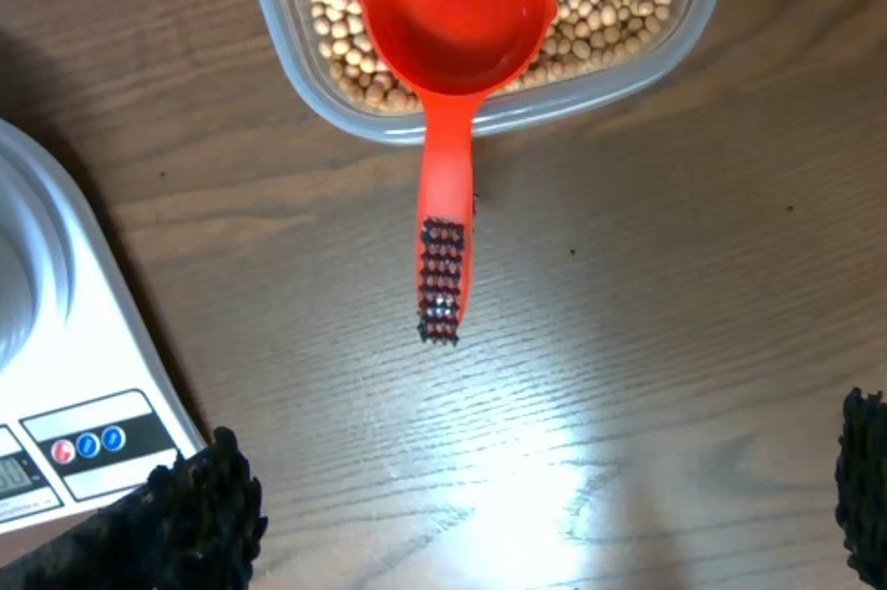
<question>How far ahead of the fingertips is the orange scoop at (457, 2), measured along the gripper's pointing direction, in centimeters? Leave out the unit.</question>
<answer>16.2</answer>
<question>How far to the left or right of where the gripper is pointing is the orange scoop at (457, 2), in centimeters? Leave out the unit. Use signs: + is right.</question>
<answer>-2.6</answer>
